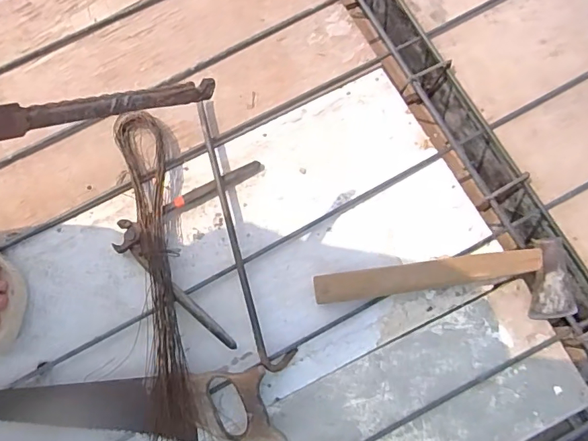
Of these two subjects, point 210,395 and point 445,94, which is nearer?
point 210,395

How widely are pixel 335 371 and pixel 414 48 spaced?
50.2 centimetres

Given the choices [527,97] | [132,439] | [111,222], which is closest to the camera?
[132,439]

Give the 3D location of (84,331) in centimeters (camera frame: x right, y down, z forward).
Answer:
(-27.4, 14.5, 60.0)

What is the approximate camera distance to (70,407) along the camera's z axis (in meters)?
0.558

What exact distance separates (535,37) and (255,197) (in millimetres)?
477

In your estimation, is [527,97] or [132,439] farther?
[527,97]

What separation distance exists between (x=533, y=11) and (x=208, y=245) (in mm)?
589

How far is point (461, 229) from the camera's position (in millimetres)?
655

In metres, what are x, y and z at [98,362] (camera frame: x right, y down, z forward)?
(-0.248, 0.180, 0.584)

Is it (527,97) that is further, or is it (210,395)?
(527,97)

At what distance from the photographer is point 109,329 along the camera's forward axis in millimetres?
600

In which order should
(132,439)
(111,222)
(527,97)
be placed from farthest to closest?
(527,97), (111,222), (132,439)

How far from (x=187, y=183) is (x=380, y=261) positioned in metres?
0.284

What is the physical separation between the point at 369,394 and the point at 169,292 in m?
0.287

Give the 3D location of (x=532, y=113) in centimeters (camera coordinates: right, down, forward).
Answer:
(33.6, -15.1, 69.9)

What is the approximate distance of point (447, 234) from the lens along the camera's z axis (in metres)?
0.653

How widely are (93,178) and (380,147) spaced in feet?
1.311

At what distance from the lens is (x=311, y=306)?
0.624 m

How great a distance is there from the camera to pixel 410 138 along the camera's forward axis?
0.680m

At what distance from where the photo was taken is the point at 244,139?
0.667 m

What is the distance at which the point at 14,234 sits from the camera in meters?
0.614

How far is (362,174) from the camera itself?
0.667m
